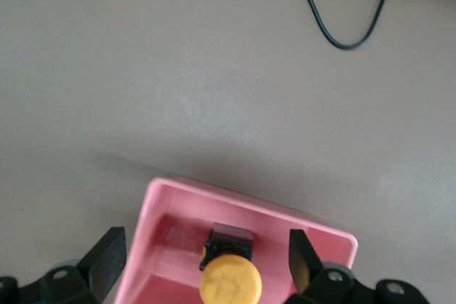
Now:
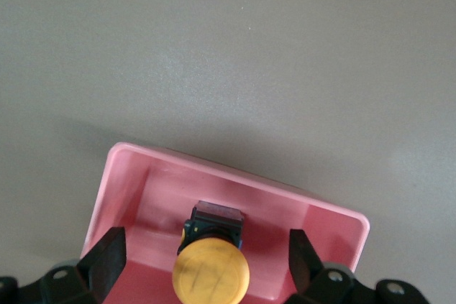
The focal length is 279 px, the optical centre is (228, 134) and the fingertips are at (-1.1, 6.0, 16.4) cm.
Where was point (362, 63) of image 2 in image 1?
[352, 104]
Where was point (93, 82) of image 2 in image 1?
[124, 121]
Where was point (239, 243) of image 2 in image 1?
[251, 258]
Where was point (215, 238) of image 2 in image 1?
[232, 255]
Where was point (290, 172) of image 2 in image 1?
[292, 194]
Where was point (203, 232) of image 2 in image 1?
[222, 250]
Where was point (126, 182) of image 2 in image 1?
[157, 210]
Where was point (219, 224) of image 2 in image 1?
[234, 243]
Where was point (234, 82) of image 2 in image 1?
[244, 121]
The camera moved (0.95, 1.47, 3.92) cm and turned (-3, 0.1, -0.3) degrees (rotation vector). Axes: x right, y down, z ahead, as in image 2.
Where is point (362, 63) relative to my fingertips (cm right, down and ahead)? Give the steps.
Same point in image 1: (352, 104)
Lens distortion: small
Corrected for the turn = (352, 104) rotated by (3, -0.1, 0.3) degrees = (352, 90)
Parallax in y = 90 - 63 = 27 px
Pixels from centre = 90 - 134 = -44 px
Depth = (focal length · move down - pixels from centre · move ahead) / parallax = (279 · 1.47 - (-44) · 3.92) / 27 = (410.13 - (-172.48)) / 27 = 582.61 / 27 = 21.6 cm
Right of the camera ≈ 10.5 cm
Down from the camera ≈ -5.6 cm
From the fingertips = (right, down, depth) - fingertips = (10.5, -5.6, 21.6) - (-1.1, 6.0, 16.4) = (11.6, -11.6, 5.2) cm
Is that point where the fingertips would close? no
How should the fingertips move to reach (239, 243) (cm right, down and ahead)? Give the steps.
Same point in image 1: (251, 258)
Lens distortion: small, but the shift is too small to rely on once the turn is undone
Depth ≈ 16.7 cm
Right of the camera = (x - centre x) · depth / focal length = (239 - 228) · 16.7 / 279 = 0.7 cm
Down from the camera = (y - centre y) · depth / focal length = (243 - 134) · 16.7 / 279 = 6.5 cm
From the fingertips = (right, down, depth) - fingertips = (0.7, 6.5, 16.7) - (-1.1, 6.0, 16.4) = (1.8, 0.5, 0.3) cm
Is that point where the fingertips would close? yes
